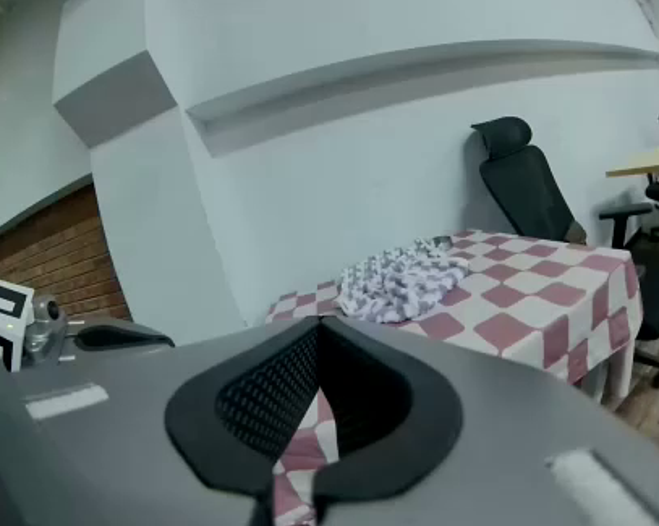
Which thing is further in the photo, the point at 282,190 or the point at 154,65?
the point at 282,190

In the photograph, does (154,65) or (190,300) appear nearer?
(154,65)

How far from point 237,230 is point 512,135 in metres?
1.211

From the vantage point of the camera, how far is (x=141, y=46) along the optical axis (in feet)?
1.314

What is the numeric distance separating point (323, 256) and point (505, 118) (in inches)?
39.89

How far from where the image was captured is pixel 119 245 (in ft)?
2.296

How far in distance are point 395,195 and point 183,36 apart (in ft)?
3.350

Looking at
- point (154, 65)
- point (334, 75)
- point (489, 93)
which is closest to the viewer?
point (154, 65)

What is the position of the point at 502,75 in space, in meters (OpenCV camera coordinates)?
(0.903, -0.878, 0.842)

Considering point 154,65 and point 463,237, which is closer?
point 154,65

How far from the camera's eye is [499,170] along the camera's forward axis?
79.5 cm

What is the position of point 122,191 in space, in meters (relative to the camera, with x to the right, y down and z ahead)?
(-0.715, -0.205, 0.658)

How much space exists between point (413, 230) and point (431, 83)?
653mm

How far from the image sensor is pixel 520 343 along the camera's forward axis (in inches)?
12.92

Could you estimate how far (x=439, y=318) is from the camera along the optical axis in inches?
18.99

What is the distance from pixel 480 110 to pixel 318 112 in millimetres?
756

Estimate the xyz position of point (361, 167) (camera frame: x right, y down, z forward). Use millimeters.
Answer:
(128, -361, 880)

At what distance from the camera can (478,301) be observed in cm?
47.5

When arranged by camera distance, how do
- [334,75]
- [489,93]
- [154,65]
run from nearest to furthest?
[154,65], [334,75], [489,93]

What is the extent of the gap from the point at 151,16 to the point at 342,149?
2.745 ft

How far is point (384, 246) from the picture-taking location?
0.953 m

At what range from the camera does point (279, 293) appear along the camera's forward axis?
3.124 ft

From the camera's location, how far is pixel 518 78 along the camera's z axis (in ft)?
2.799
